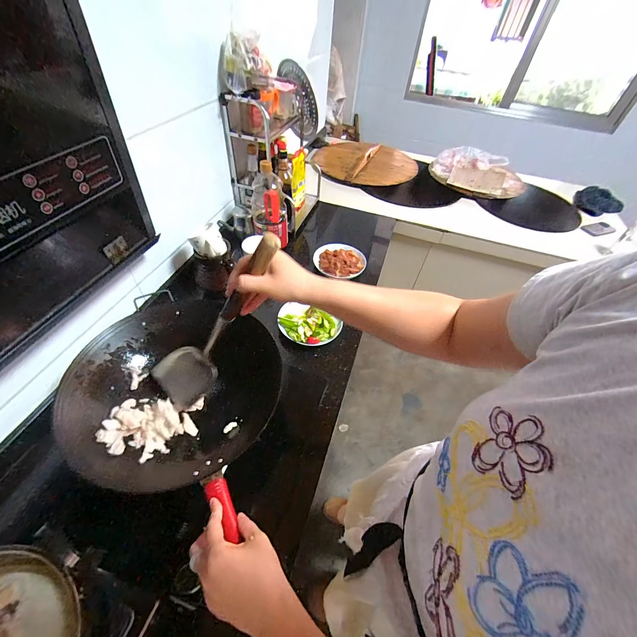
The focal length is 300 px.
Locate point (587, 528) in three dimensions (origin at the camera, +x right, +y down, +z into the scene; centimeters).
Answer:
(15.0, 11.7, 16.5)

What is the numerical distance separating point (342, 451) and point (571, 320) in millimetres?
1327

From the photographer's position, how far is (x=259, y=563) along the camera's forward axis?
0.326 meters

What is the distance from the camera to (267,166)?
0.859 meters

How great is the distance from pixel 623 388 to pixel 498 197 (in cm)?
154.4

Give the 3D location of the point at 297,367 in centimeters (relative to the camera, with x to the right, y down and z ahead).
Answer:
(-5.3, 12.6, 75.2)

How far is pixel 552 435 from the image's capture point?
0.207m

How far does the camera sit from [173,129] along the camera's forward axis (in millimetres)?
850

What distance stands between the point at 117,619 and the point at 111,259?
0.604m

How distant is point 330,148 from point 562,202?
1.246 metres

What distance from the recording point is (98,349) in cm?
57.0

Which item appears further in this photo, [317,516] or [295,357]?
[317,516]

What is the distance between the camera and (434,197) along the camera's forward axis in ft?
4.945

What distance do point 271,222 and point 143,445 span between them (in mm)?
699

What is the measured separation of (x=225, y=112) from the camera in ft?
2.826

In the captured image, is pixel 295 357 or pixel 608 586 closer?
pixel 608 586

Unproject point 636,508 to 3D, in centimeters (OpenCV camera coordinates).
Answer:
(16.6, 9.9, 15.4)

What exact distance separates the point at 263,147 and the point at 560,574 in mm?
1123

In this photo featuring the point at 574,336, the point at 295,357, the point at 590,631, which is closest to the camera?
the point at 590,631

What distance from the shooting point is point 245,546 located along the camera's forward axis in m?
0.338

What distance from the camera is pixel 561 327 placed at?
249 millimetres

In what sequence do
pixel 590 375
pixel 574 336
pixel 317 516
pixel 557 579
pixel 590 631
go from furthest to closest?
pixel 317 516, pixel 574 336, pixel 590 375, pixel 557 579, pixel 590 631

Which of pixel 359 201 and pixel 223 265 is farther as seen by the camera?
pixel 359 201
